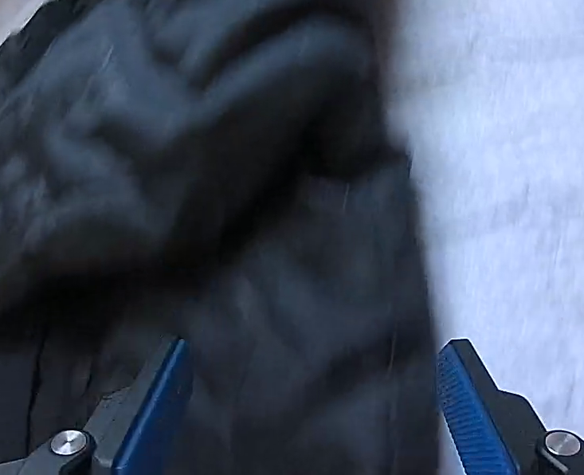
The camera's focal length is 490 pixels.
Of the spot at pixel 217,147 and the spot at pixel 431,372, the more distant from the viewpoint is the spot at pixel 217,147.
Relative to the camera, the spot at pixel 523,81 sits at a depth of 18.5 cm.
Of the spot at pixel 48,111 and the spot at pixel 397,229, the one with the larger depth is the spot at pixel 48,111.
